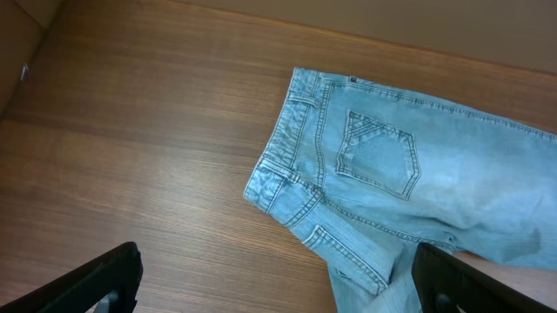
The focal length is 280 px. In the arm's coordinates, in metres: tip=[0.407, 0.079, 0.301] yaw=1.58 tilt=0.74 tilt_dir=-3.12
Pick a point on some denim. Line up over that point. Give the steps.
Denim: at (395, 169)
Spot straight below the gripper: (279, 244)
Error right in the image ~ 0.173 m
Error up in the image ~ 0.108 m
Image right, in the arm's axes = (cos(yaw), sin(yaw)) = (cos(1.58), sin(1.58)) = (-0.009, 1.000)
Image up, in the arm's axes = (-sin(yaw), cos(yaw)) = (-1.000, -0.009)
Move = error right * image right + error up * image up = 0.173 * (-0.009, 1.000) + 0.108 * (-1.000, -0.009) = (-0.110, 0.172) m
Goal = tip + move = (0.407, 0.079) + (-0.110, 0.172) = (0.297, 0.251) m
Distance to move = sqrt((-0.110)**2 + 0.172**2) = 0.204 m
Already lined up (within 0.02 m)? 0.204 >= 0.02, so no
